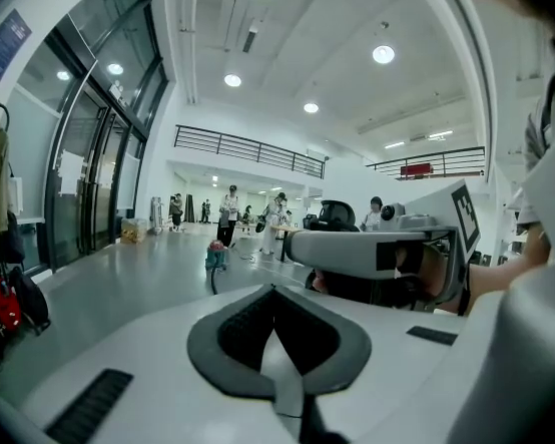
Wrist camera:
- Please compute the straight-line distance between the spot at column 358, row 130 and the vacuum cleaner at column 216, row 254. Measure in m.
- 8.44m
- If you measured straight from the spot at column 151, row 282 to the spot at column 179, row 82 with a ruler, what would you get, in m?
- 5.46m
- What depth does the camera see the vacuum cleaner at column 216, row 254 at, in m?
- 2.44m
- Which object, the spot at column 151, row 282 or the spot at column 329, row 225, has more distance to the camera?
- The spot at column 151, row 282
- Report the depth value at the spot at column 179, row 82. Measure in m.
- 3.04m
- Is the spot at column 331, row 127 at less than 5m from the camera? Answer yes or no.
- No
